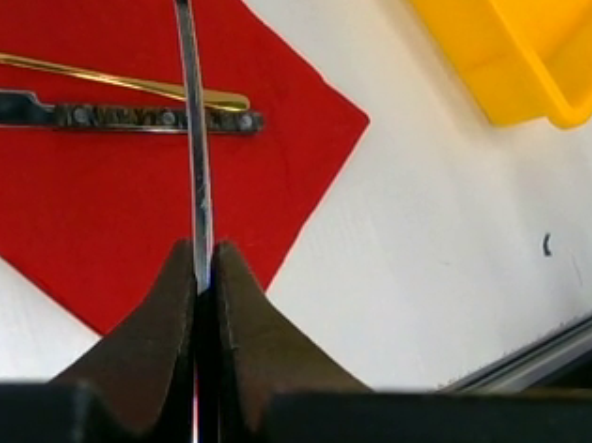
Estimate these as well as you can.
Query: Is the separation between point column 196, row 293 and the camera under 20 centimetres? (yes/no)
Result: Yes
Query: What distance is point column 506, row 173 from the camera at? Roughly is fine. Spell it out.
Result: Fifty-two centimetres
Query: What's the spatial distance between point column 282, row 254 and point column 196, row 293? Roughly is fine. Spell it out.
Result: Twenty-eight centimetres
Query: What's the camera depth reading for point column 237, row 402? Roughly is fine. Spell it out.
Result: Seven centimetres
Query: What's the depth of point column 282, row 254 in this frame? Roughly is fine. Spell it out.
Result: Forty centimetres
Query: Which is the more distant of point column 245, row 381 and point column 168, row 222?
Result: Point column 168, row 222
